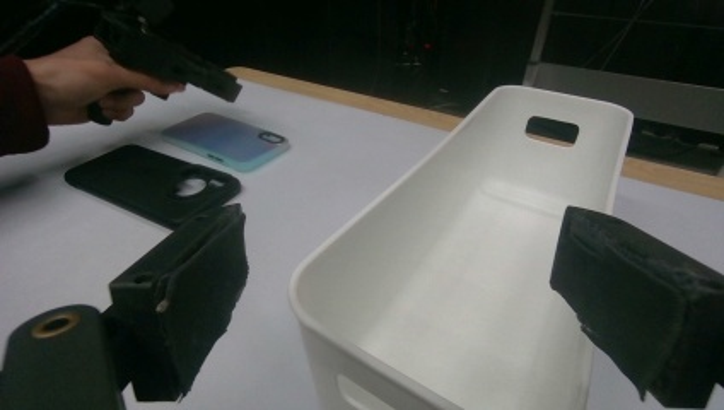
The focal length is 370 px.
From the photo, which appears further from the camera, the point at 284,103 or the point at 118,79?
the point at 284,103

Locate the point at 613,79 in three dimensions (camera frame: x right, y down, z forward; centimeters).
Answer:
(99.1, -48.9, 144.4)

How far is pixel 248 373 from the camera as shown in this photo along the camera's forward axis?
20.7cm

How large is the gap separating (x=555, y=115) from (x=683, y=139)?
1.977 m

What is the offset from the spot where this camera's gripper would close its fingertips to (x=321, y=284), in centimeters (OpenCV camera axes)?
(-2.5, 2.7, 4.1)

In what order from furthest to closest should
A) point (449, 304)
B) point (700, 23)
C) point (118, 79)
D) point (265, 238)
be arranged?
point (700, 23) → point (118, 79) → point (265, 238) → point (449, 304)

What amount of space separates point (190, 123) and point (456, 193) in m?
0.338

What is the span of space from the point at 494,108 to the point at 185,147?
0.325 meters

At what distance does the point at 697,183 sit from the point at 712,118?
135.7cm

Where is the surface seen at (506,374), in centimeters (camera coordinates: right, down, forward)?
(8.0, 9.5, 20.5)

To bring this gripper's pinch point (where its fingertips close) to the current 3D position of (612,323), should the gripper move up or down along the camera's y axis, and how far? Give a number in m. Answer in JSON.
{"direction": "down", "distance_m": 0.018}

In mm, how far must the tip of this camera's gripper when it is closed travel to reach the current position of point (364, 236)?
61

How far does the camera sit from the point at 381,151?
41.5cm

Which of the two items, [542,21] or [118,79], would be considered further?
[542,21]

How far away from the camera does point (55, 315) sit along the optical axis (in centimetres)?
5.9

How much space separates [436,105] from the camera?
7.004 feet

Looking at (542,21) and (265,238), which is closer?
(265,238)

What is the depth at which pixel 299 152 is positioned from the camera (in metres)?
0.411

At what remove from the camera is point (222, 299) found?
0.270ft

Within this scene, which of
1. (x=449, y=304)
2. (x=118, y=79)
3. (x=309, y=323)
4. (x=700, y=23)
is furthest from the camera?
(x=700, y=23)

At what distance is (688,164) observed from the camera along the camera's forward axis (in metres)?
1.620

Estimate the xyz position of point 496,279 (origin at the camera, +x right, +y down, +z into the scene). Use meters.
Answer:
(0.094, 0.053, 0.259)

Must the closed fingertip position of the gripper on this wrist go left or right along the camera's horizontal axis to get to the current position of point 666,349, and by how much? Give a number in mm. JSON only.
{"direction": "right", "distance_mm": 44}

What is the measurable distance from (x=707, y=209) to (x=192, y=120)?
0.548 meters

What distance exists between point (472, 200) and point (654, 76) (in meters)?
1.729

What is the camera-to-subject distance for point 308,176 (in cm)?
37.0

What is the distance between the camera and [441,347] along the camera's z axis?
218mm
